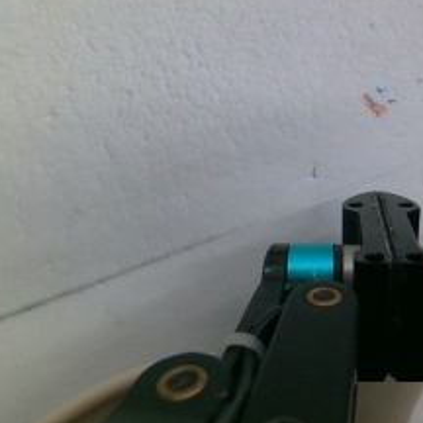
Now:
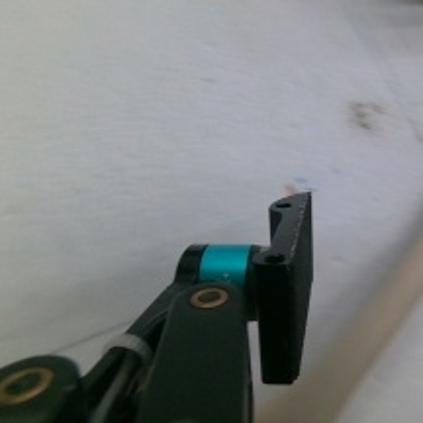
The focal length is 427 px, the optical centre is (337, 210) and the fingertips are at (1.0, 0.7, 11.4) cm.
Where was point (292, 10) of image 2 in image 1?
out of view
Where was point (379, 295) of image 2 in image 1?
out of view
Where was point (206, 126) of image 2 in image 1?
[268, 23]
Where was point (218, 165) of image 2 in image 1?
[285, 70]
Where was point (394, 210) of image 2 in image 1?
out of view
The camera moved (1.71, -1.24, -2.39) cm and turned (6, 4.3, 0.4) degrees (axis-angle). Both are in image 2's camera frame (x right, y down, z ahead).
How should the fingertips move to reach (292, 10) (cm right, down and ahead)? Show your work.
Match in image 1: out of view, so can't triangulate
Depth: about 19.8 cm
Right of the camera = (x - centre x) * depth / focal length = (292 - 337) * 19.8 / 427 = -2.1 cm
Down from the camera = (y - centre y) * depth / focal length = (10 - 210) * 19.8 / 427 = -9.3 cm
From the fingertips = (right, down, depth) - fingertips = (-2.1, -9.3, 19.8) - (1.0, 0.7, 11.4) = (-3.1, -10.0, 8.4) cm
Between the fingers? no
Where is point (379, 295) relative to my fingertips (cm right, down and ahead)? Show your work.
Match in image 1: out of view, so can't triangulate
Depth: about 15.7 cm
Right of the camera = (x - centre x) * depth / focal length = (379 - 337) * 15.7 / 427 = 1.5 cm
Down from the camera = (y - centre y) * depth / focal length = (295 - 210) * 15.7 / 427 = 3.1 cm
From the fingertips = (right, down, depth) - fingertips = (1.5, 3.1, 15.7) - (1.0, 0.7, 11.4) = (0.5, 2.4, 4.3) cm
Between the fingers? no
